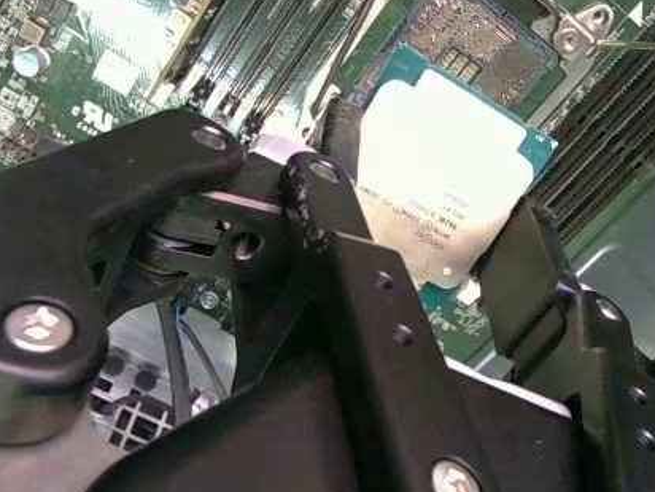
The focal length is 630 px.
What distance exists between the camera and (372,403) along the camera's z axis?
2.69 inches

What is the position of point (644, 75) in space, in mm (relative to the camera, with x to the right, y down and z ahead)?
(114, -61, 213)

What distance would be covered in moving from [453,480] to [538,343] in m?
0.062

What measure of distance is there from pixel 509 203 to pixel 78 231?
0.328ft

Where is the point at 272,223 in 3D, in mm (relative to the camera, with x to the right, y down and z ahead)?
(-9, -4, 105)

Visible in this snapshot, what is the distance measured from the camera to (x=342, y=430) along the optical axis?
7.2cm

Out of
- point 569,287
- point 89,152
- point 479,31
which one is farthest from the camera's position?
point 479,31

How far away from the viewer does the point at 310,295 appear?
91 millimetres

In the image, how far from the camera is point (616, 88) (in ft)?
0.708

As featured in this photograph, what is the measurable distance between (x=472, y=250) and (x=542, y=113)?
99 millimetres

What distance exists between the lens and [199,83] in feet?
0.735

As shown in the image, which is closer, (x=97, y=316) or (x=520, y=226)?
(x=97, y=316)

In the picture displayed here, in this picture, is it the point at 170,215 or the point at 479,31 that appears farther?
the point at 479,31

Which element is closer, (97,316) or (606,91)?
(97,316)

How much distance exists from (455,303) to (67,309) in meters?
0.224

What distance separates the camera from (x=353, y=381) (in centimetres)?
7.3

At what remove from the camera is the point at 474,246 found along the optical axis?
15.0 cm

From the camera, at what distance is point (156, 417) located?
314 millimetres

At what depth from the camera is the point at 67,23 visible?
8.68 inches

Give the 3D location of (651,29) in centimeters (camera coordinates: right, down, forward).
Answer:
(11.3, -7.6, 20.6)

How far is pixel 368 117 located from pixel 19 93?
155 mm

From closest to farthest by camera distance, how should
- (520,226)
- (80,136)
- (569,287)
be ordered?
(569,287) → (520,226) → (80,136)

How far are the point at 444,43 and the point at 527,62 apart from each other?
0.099ft
